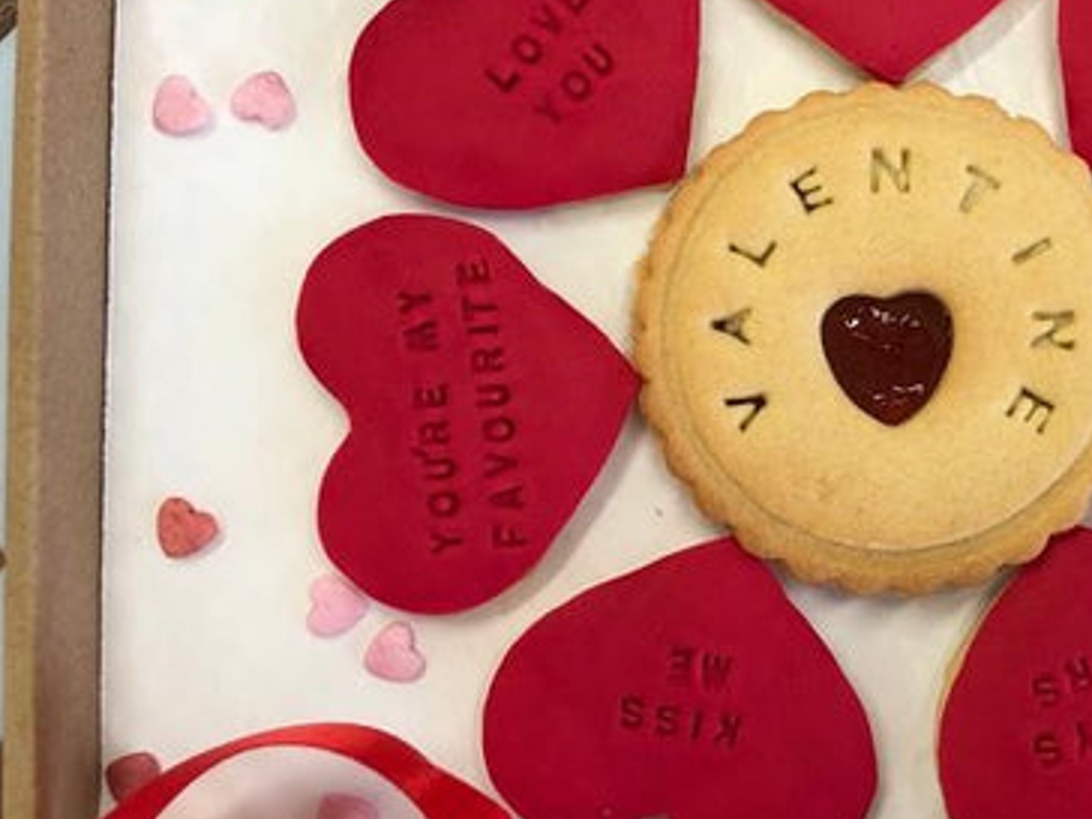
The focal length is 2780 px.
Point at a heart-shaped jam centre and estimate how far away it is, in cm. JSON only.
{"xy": [889, 352], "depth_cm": 40.6}
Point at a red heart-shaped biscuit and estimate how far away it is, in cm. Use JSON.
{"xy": [451, 409], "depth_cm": 40.1}
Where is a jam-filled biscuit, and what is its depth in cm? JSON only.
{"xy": [895, 340], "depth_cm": 40.6}
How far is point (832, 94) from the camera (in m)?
0.406
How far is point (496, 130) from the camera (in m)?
0.404
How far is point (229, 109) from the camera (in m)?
0.411
